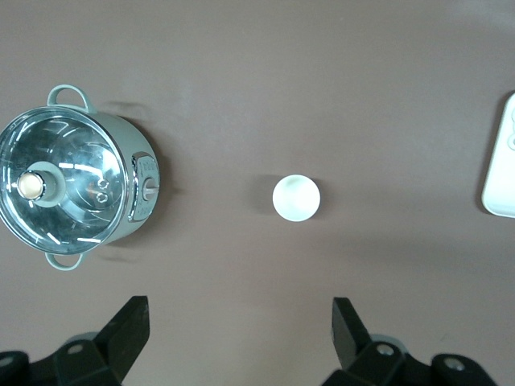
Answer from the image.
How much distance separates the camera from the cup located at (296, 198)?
51.2 cm
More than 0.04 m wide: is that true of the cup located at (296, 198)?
Yep
